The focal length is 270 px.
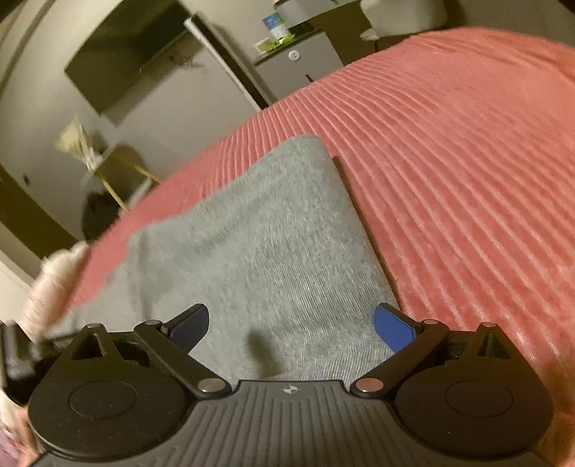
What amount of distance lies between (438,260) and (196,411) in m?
0.17

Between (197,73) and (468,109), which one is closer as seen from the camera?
(468,109)

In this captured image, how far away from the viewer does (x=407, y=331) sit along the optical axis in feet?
0.31

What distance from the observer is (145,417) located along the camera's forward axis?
0.04m

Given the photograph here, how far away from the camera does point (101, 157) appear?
1.57 m

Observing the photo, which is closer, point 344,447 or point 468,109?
point 344,447

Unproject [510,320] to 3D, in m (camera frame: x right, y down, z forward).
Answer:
(0.127, 0.045, 0.114)

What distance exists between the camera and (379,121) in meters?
0.28

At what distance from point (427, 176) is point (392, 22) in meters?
1.22

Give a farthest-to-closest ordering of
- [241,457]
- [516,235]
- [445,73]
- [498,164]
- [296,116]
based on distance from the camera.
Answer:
[296,116], [445,73], [498,164], [516,235], [241,457]

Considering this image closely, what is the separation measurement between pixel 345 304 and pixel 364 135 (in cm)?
20.8

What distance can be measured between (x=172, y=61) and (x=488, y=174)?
6.399 ft

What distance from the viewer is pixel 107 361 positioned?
5.7 centimetres

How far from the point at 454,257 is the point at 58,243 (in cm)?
343.3

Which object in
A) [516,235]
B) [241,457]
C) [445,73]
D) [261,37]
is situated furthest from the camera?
[261,37]

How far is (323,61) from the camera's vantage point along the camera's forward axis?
3.748 feet

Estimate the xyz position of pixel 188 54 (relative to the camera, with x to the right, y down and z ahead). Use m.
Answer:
(-0.682, -1.258, 1.378)

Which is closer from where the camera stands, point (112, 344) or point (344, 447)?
point (344, 447)

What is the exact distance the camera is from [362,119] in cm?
30.7

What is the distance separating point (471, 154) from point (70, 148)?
2251 mm

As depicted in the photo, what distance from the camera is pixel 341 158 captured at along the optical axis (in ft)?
0.92

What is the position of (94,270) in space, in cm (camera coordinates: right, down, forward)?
(-55.1, 7.4, 60.7)

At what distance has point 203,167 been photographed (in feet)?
1.68
